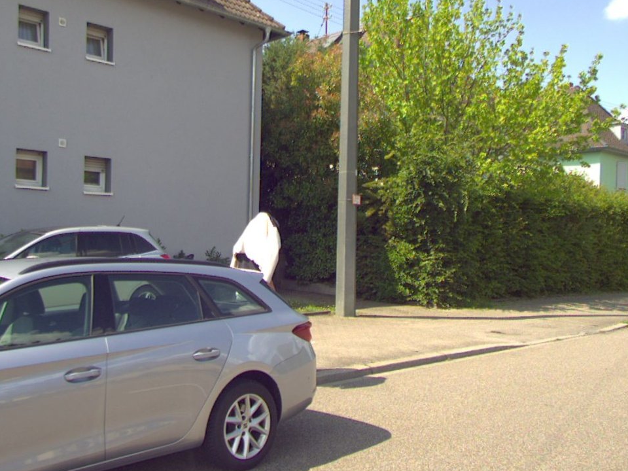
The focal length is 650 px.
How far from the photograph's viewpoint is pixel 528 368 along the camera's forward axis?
897cm

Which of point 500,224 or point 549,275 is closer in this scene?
point 500,224

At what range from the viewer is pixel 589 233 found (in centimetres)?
2216

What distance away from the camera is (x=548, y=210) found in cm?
2048

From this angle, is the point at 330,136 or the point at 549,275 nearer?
the point at 330,136

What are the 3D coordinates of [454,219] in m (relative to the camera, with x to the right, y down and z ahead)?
(3.53, -0.38, 17.25)

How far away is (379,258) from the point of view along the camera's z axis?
57.9 feet

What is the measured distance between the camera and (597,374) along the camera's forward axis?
868 cm

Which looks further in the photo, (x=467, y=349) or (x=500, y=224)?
(x=500, y=224)

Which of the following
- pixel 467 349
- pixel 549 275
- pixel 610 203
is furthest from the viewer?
pixel 610 203

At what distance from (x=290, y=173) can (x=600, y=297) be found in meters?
10.3

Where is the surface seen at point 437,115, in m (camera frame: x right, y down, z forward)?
(3.91, -3.75, 21.89)

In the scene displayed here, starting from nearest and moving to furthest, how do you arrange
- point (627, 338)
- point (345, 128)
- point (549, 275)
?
point (627, 338), point (345, 128), point (549, 275)

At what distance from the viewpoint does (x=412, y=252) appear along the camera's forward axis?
55.8 ft

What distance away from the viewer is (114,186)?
13868 millimetres

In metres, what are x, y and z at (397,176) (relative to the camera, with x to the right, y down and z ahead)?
(2.07, -1.44, 16.96)

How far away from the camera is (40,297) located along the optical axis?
4499 mm

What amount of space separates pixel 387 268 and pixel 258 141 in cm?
608

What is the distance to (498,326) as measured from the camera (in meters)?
13.6

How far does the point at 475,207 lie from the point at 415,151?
2.27 meters

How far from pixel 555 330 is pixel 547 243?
7.58 meters

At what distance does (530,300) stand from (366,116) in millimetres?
6803

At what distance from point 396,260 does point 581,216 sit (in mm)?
8336
